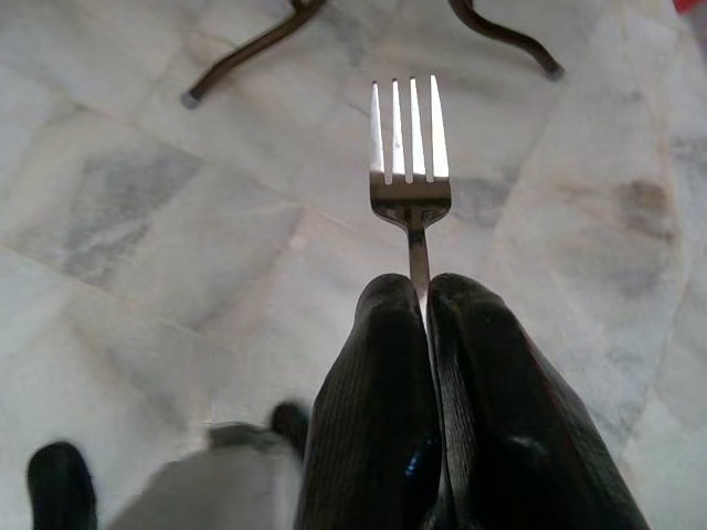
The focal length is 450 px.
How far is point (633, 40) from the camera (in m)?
0.87
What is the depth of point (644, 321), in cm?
72.2
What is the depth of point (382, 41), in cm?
82.3
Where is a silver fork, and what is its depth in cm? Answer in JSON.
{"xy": [413, 204], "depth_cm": 12.2}
